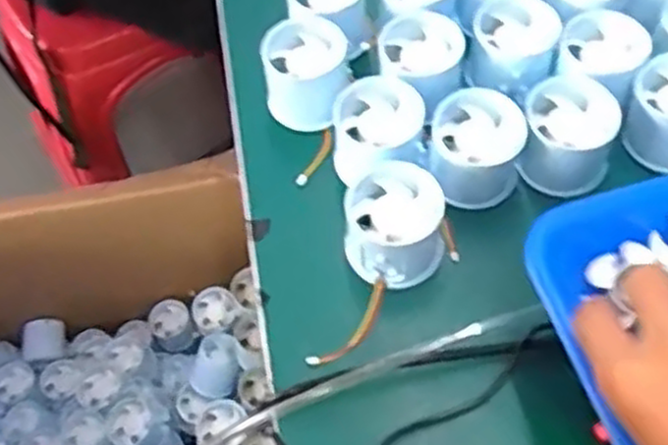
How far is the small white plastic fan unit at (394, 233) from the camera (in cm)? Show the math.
Opposite edges: (394, 160), (394, 289)
Real size ≈ 7.2 cm
Size in pixels = 289 - 160 = 129 px
Focal length ≈ 780 px
Depth = focal length * real size / size in pixels = 780 * 7.2 / 129 = 43.5 cm
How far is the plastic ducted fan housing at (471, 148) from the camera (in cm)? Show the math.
Opposite edges: (477, 87), (477, 210)
Real size ≈ 7.3 cm
Size in pixels = 210 - 87 = 123 px
Depth = focal length * real size / size in pixels = 780 * 7.3 / 123 = 46.3 cm
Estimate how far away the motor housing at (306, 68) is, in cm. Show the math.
Opposite edges: (307, 16), (307, 133)
Real size ≈ 7.5 cm
Size in pixels = 133 - 16 = 117 px
Depth = focal length * real size / size in pixels = 780 * 7.5 / 117 = 50.0 cm
